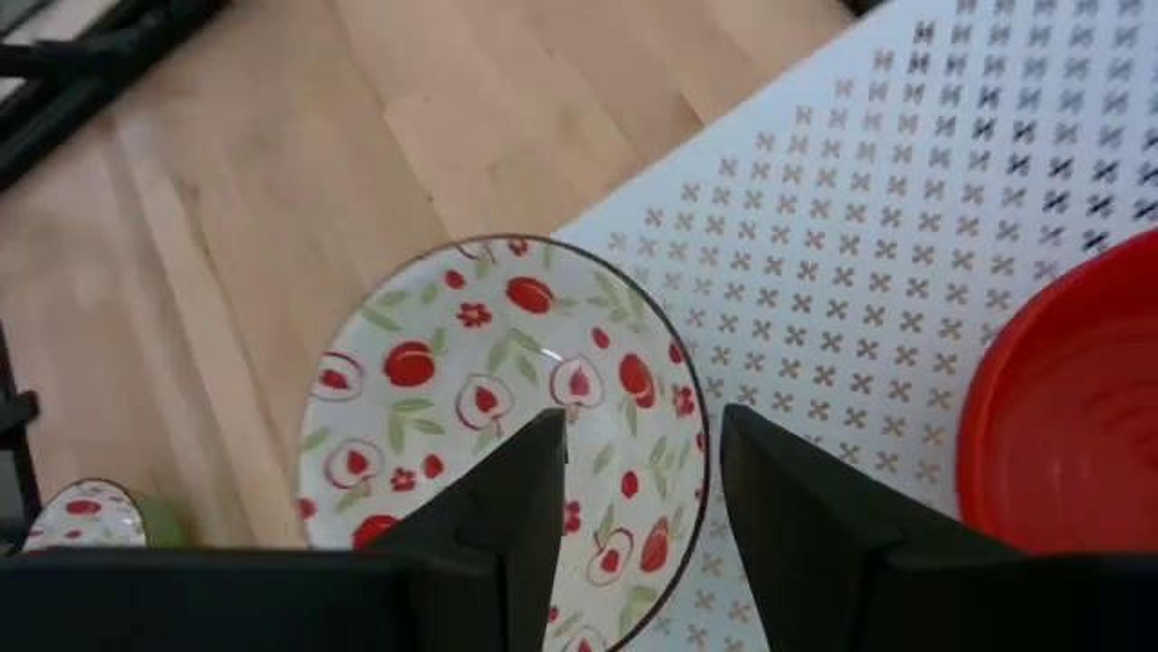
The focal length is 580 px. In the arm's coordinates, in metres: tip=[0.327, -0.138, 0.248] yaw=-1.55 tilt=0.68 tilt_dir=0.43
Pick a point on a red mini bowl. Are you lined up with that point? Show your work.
Red mini bowl: pixel (1068, 417)
Spot straight below the gripper: (727, 467)
Gap right in the image ≈ 0.101 m
Gap up in the image ≈ 0.008 m
Image right, in the arm's axes = (cos(yaw), sin(yaw)) = (cos(-1.55), sin(-1.55)) = (0.021, -1.000)
Image up, in the arm's axes = (-sin(yaw), cos(yaw)) = (1.000, 0.021)
Move = gap right * image right + gap up * image up = 0.101 * (0.021, -1.000) + 0.008 * (1.000, 0.021) = (0.010, -0.101) m
Target = tip + move = (0.327, -0.138) + (0.010, -0.101) = (0.337, -0.239) m
Distance to move = sqrt(0.010^2 + (-0.101)^2) = 0.101 m
Lined up (within 0.02 m)? 0.101 >= 0.02, so no
